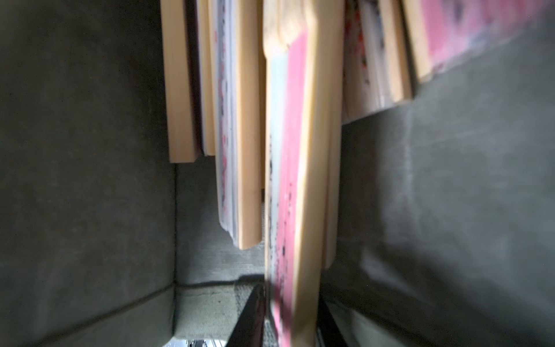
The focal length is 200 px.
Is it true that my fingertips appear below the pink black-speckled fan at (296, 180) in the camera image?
Yes.

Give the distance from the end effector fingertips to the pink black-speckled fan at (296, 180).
2.5 inches.

